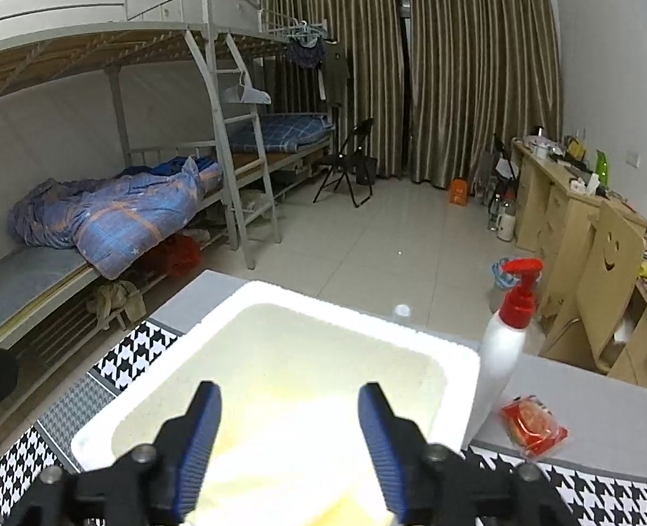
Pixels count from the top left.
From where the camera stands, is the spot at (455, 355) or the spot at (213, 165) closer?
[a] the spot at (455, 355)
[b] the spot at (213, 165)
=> a
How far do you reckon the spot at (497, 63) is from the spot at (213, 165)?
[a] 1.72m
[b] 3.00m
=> b
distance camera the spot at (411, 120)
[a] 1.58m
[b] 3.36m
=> b
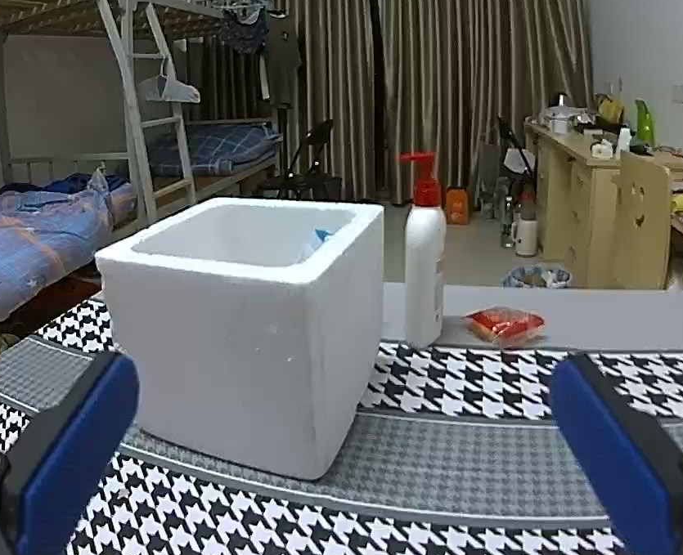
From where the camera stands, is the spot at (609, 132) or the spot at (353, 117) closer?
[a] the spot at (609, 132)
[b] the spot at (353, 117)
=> a
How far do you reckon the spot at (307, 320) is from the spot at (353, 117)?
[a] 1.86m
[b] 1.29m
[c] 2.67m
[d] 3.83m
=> d
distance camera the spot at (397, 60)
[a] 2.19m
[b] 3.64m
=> b
